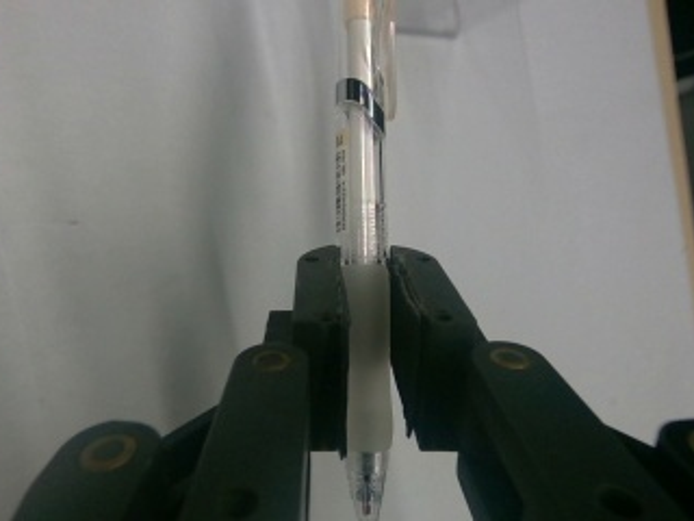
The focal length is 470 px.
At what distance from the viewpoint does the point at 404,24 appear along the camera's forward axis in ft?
0.590

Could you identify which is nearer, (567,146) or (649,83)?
(567,146)

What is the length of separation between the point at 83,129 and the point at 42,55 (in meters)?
0.019

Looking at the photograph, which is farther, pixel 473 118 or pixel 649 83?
pixel 649 83

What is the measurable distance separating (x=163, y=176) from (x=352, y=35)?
0.215 feet

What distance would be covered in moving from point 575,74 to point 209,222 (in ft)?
0.700

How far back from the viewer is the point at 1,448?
10.2cm

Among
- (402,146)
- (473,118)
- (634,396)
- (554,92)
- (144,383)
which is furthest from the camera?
(634,396)

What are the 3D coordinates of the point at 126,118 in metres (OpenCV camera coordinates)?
(-0.058, -0.037, 0.121)

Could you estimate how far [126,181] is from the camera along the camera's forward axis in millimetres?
120

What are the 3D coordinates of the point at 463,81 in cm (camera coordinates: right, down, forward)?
(4.8, -7.5, 19.9)

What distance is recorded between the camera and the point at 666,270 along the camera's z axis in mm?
300

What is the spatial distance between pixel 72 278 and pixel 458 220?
0.462 ft

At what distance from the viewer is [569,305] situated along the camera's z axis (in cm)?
23.8

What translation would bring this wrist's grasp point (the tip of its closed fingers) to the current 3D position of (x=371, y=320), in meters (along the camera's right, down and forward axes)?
(0.002, 0.005, -0.023)

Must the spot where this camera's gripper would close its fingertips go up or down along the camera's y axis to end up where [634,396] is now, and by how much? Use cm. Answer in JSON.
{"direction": "down", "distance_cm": 7.0}

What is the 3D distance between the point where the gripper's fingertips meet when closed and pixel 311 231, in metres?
0.046

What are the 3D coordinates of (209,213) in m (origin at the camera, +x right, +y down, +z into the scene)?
(-0.040, -0.013, 0.133)

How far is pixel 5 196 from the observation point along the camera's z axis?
0.105m

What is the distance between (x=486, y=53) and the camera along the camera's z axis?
0.209 m

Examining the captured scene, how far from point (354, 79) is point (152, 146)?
0.065 meters

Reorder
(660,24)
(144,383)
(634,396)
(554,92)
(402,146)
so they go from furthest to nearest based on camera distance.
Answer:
1. (660,24)
2. (634,396)
3. (554,92)
4. (402,146)
5. (144,383)

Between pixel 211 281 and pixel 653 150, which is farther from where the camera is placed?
pixel 653 150

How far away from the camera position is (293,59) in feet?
0.498

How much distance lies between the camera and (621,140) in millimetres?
274

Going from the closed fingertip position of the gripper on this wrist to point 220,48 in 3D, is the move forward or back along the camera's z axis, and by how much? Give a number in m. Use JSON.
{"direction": "forward", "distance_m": 0.024}
